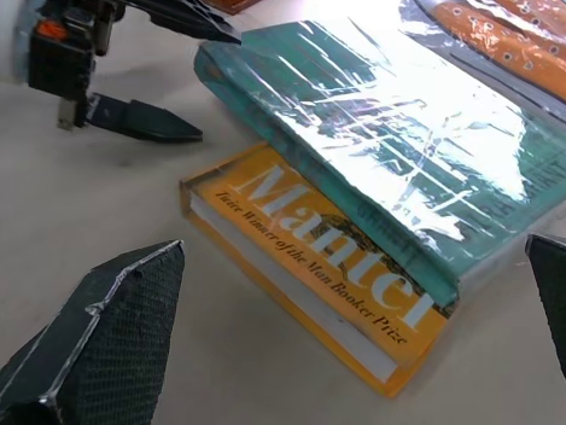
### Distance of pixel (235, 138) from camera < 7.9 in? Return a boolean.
False

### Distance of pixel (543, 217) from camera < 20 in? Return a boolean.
True

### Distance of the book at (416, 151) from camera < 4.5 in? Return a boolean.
False

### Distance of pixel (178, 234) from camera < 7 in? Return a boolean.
False

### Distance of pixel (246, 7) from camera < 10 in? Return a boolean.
False

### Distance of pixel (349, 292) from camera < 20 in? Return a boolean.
True

